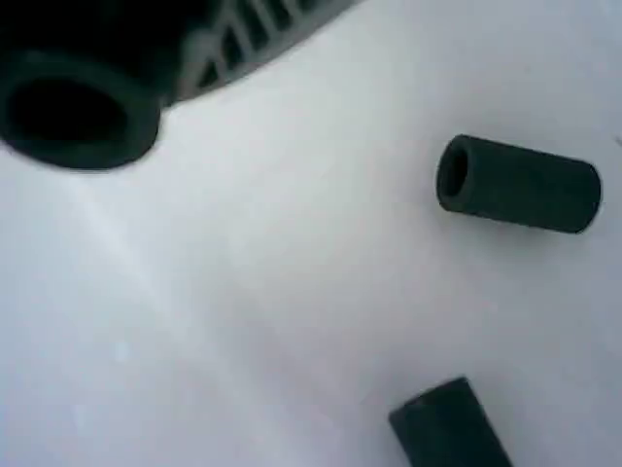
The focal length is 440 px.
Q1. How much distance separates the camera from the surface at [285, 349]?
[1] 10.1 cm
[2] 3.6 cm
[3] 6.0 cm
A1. [1]

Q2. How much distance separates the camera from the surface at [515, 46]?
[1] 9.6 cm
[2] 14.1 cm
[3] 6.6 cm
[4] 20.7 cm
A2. [2]

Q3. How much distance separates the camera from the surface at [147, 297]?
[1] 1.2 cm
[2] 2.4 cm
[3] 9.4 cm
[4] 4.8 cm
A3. [3]

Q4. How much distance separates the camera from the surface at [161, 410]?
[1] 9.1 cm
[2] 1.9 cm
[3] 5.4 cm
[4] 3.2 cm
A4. [1]

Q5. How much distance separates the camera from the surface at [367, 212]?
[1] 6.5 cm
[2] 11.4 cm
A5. [2]

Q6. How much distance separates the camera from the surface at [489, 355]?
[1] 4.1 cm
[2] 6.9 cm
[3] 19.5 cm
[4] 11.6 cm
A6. [4]

